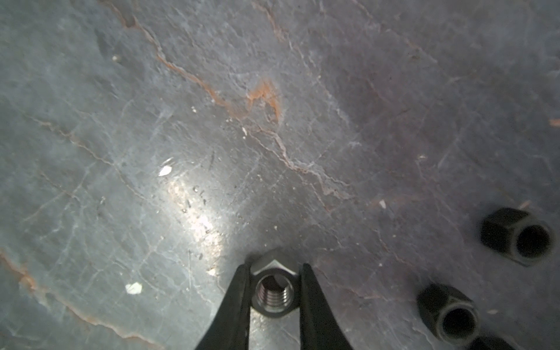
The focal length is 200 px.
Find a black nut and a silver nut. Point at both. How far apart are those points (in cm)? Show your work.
Black nut: at (448, 310), depth ≈ 8.9 cm
Silver nut: at (275, 271), depth ≈ 8.7 cm
Difference in the image plane ≈ 8.0 cm
Depth difference = 8.9 - 8.7 = 0.2 cm
Straight-line distance = √(difference in the image plane² + depth difference²) = √(8.0² + 0.2²) = 8.0 cm
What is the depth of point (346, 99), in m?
0.093
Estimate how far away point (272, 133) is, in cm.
9.4
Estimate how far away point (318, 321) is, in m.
0.063
